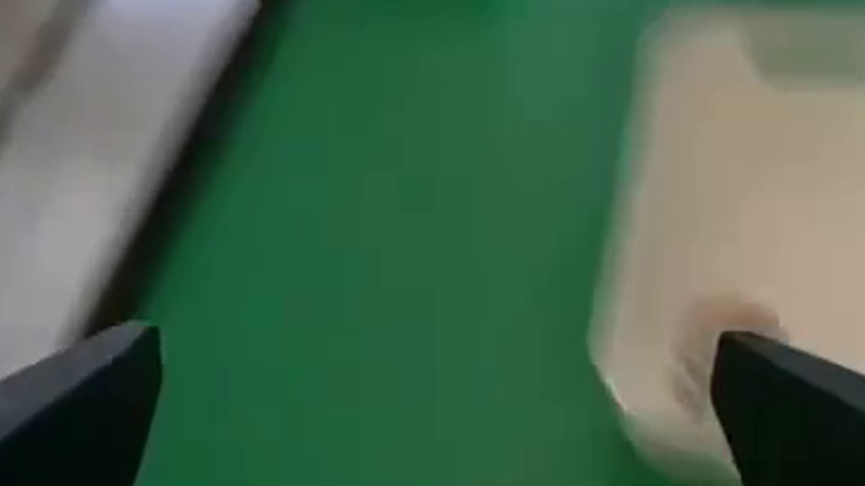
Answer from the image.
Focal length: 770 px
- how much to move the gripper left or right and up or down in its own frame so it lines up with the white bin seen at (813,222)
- 20.7 centimetres right; 6.9 centimetres down
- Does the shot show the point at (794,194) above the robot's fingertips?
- yes
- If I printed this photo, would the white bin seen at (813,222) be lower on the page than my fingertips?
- no
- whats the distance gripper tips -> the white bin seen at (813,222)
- 33.7 centimetres
